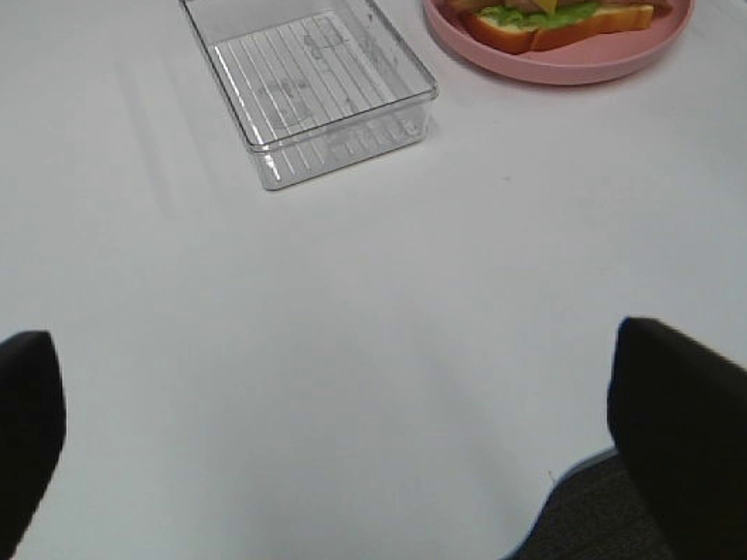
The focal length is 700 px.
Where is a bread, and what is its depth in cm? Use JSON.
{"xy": [613, 16], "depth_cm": 54.0}
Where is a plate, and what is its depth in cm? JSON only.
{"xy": [604, 57], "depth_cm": 53.7}
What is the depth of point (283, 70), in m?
0.554
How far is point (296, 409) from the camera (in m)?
0.371
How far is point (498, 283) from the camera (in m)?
0.415
